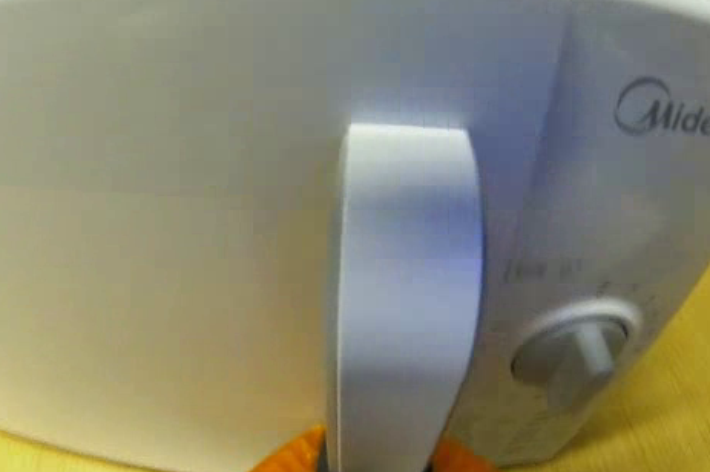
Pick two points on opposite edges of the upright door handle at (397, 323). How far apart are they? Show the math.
True size ≈ 2.0 cm
Opposite edges: (334, 320), (477, 327)
Size in the image = √((477 − 334)² + (327 − 320)²) = 143 px
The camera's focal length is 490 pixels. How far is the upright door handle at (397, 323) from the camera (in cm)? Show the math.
Depth = focal length × true size / size in the image = 490 × 2.0 / 143 = 6.9 cm
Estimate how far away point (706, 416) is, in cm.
23.5
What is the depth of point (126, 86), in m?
0.07
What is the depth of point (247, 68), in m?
0.07
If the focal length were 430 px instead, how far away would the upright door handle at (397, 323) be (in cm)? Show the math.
Depth = focal length × true size / size in the image = 430 × 2.0 / 143 = 6.0 cm
